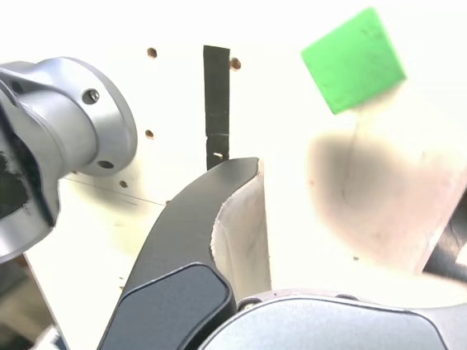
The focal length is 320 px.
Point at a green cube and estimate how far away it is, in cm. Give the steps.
Position in the image: (352, 64)
Endpoints: (335, 29), (372, 96)
Apparent span = √((372 − 335)² + (96 − 29)²) = 77 px
Actual span ≈ 3.8 cm
Depth = focal length × actual span / apparent span = 320 × 3.8 / 77 = 15.8 cm
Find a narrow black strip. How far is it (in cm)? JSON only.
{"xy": [215, 56], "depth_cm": 21.9}
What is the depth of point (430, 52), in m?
0.18
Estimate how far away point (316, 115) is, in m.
0.22
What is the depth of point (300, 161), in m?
0.24
